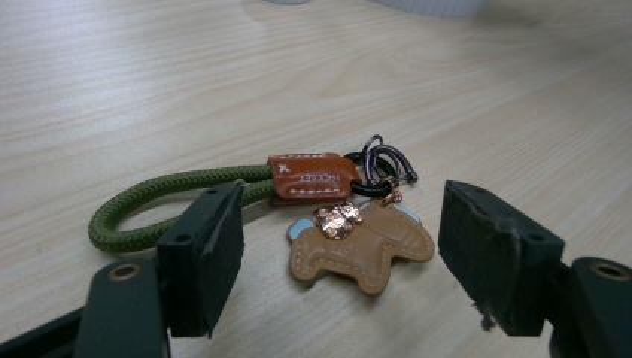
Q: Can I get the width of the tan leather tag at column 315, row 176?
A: Around 2.1 cm, I'd say.
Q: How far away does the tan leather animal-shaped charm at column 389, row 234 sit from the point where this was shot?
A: Somewhere near 12.8 cm.
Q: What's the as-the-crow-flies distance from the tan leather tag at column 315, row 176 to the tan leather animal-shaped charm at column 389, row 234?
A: Approximately 3.8 cm.
